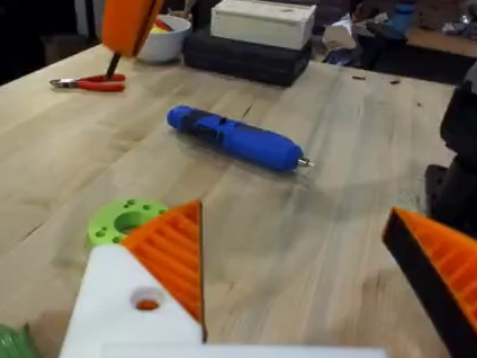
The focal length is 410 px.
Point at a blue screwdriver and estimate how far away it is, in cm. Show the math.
Location: (235, 137)
Endpoints: (166, 115), (308, 163)
Span in pixels = √((308 − 166)² + (163 − 115)²) = 150 px
Real span ≈ 21.5 cm
Depth = focal length × real span ÷ span in pixels = 410 × 21.5 ÷ 150 = 58.8 cm
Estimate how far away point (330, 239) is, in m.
0.437
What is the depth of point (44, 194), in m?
0.477
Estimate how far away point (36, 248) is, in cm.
40.4
